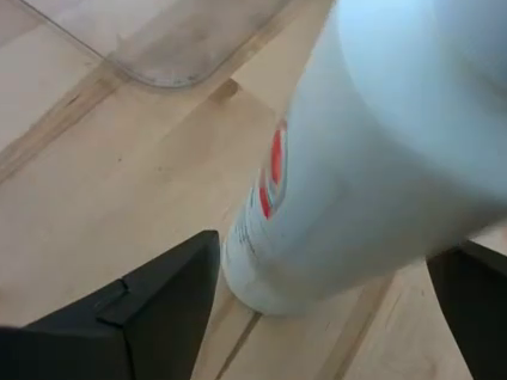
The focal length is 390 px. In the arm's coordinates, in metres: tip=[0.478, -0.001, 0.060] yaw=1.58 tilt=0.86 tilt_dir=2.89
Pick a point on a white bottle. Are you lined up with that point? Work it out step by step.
White bottle: pixel (439, 133)
Going straight down, the gripper lands at: (326, 244)
Gap right in the image ≈ -0.008 m, ignoring height (the point only appears right of the landing spot because of the viewpoint)
Gap up in the image ≈ -0.004 m
Image right, in the arm's axes = (cos(yaw), sin(yaw)) = (cos(1.58), sin(1.58)) = (-0.009, 1.000)
Image up, in the arm's axes = (-sin(yaw), cos(yaw)) = (-1.000, -0.009)
Move = gap right · image right + gap up · image up = -0.008 · (-0.009, 1.000) + (-0.004) · (-1.000, -0.009) = (0.004, -0.008) m
New position = tip + move = (0.478, -0.001) + (0.004, -0.008) = (0.482, -0.009) m
Distance to move = √(0.004² + (-0.008)²) = 0.009 m
Lined up (within 0.02 m)? 0.009 < 0.02, so yes
